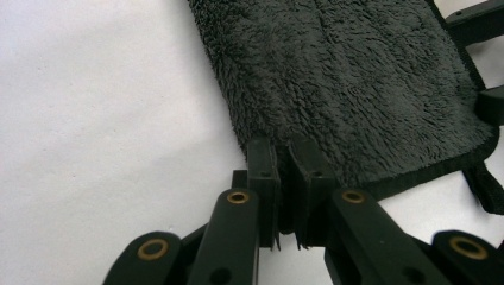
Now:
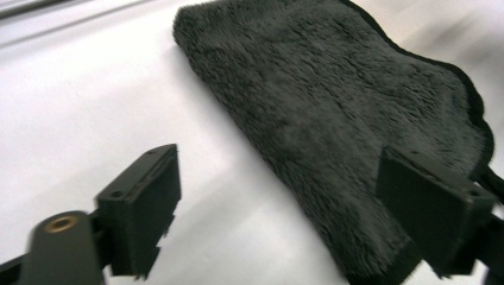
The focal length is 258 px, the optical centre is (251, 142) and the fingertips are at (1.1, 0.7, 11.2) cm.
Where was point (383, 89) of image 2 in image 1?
[381, 28]
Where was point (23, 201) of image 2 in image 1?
out of view
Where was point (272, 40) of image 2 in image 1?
out of view
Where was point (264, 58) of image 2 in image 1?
out of view
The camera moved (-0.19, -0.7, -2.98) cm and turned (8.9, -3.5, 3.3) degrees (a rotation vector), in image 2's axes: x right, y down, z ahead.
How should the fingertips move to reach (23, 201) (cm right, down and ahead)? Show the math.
In image 1: out of view, so can't triangulate
Depth ≈ 12.7 cm
Right of the camera = (x − centre x) × depth ÷ focal length = (23 − 251) × 12.7 ÷ 258 = -11.2 cm
Down from the camera = (y − centre y) × depth ÷ focal length = (201 − 142) × 12.7 ÷ 258 = 2.9 cm
From the fingertips = (right, down, depth) − fingertips = (-11.2, 2.9, 12.7) − (1.1, 0.7, 11.2) = (-12.3, 2.2, 1.5) cm
Between the fingers? no
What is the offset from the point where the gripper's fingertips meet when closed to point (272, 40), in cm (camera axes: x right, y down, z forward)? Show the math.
In image 1: out of view, so can't triangulate
Depth ≈ 17.6 cm
Right of the camera = (x − centre x) × depth ÷ focal length = (272 − 251) × 17.6 ÷ 258 = 1.4 cm
Down from the camera = (y − centre y) × depth ÷ focal length = (40 − 142) × 17.6 ÷ 258 = -7.0 cm
From the fingertips = (right, down, depth) − fingertips = (1.4, -7.0, 17.6) − (1.1, 0.7, 11.2) = (0.3, -7.7, 6.4) cm
Between the fingers? no
